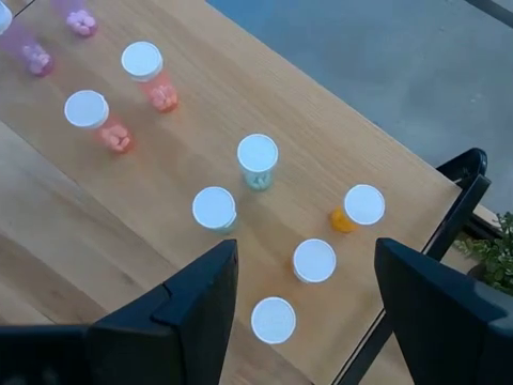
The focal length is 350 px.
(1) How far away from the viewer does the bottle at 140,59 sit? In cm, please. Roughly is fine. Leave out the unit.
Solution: 23
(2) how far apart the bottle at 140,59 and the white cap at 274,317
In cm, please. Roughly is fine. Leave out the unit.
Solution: 19
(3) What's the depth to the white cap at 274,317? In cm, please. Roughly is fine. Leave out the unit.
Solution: 20
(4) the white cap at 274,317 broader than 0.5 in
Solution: Yes
